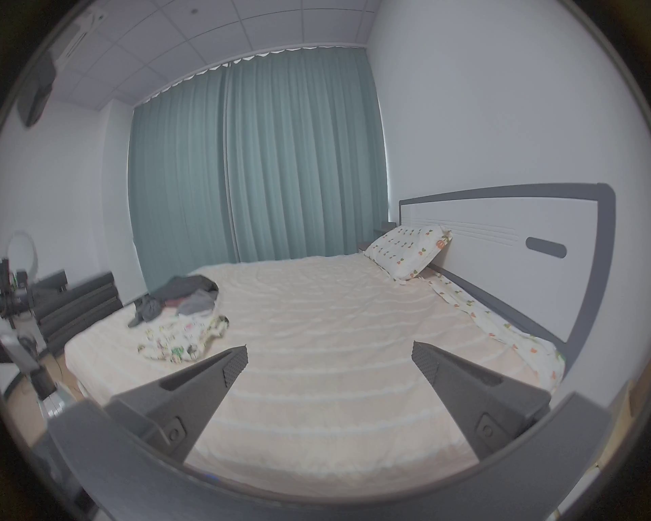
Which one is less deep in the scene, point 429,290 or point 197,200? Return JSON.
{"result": "point 429,290"}
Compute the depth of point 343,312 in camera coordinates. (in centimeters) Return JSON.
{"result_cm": 65}
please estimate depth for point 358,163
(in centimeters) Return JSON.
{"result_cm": 166}
